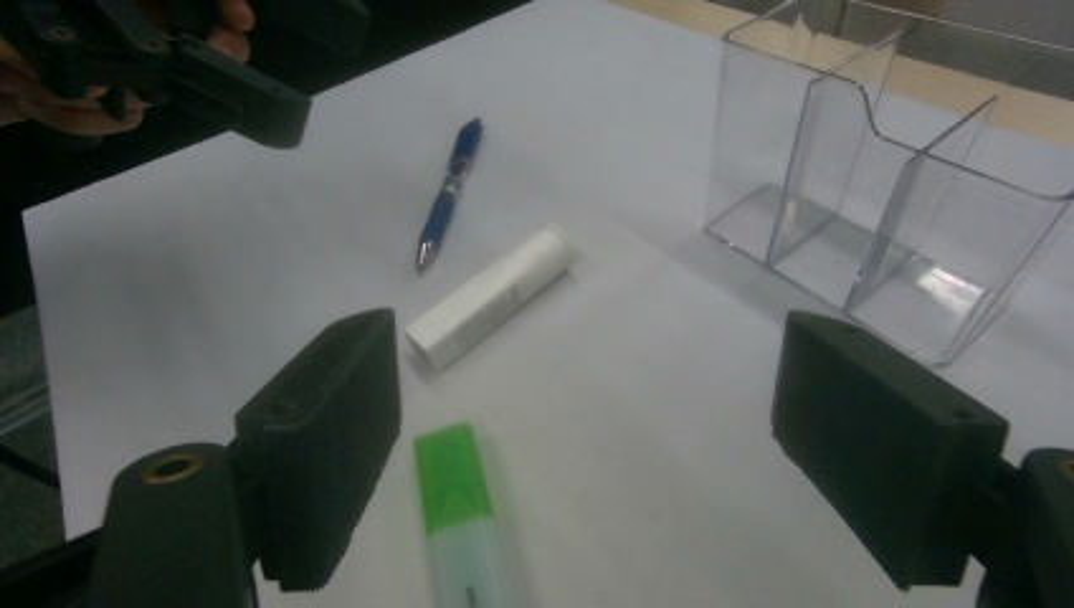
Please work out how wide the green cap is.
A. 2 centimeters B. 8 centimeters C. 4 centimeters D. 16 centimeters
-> A.
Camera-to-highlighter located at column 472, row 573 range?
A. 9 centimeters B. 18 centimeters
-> B.
